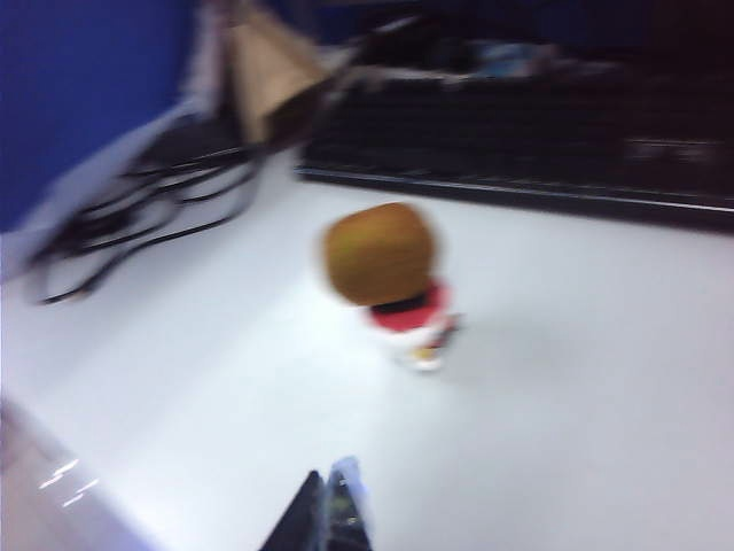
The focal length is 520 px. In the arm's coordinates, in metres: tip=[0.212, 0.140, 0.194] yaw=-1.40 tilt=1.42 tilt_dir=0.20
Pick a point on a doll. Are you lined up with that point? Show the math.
Doll: at (415, 327)
Where the gripper would land if it went straight down: below the picture
Offset right in the picture: about 0.004 m
Offset up in the picture: about 0.159 m
Picture right, in the arm's axes = (cos(yaw), sin(yaw)) = (cos(-1.40), sin(-1.40)) = (0.170, -0.985)
Picture up, in the arm's axes = (-sin(yaw), cos(yaw)) = (0.985, 0.170)
Move = offset right * picture right + offset up * picture up = 0.004 * (0.170, -0.985) + 0.159 * (0.985, 0.170) = (0.157, 0.023) m
Target = tip + move = (0.212, 0.140) + (0.157, 0.023) = (0.369, 0.163) m
Length of the move = sqrt(0.157^2 + 0.023^2) = 0.159 m
Lined up (within 0.02 m)? 0.159 >= 0.02, so no
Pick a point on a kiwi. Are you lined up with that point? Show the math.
Kiwi: at (379, 254)
Where the gripper would land if it went straight down: below the picture
Offset right in the picture: about -0.008 m
Offset up in the picture: about 0.167 m
Picture right, in the arm's axes = (cos(yaw), sin(yaw)) = (cos(-1.40), sin(-1.40)) = (0.170, -0.985)
Picture up, in the arm's axes = (-sin(yaw), cos(yaw)) = (0.985, 0.170)
Move = offset right * picture right + offset up * picture up = -0.008 * (0.170, -0.985) + 0.167 * (0.985, 0.170) = (0.163, 0.036) m
Target = tip + move = (0.212, 0.140) + (0.163, 0.036) = (0.375, 0.176) m
Length of the move = sqrt(0.163^2 + 0.036^2) = 0.167 m
Lined up (within 0.02 m)? 0.167 >= 0.02, so no
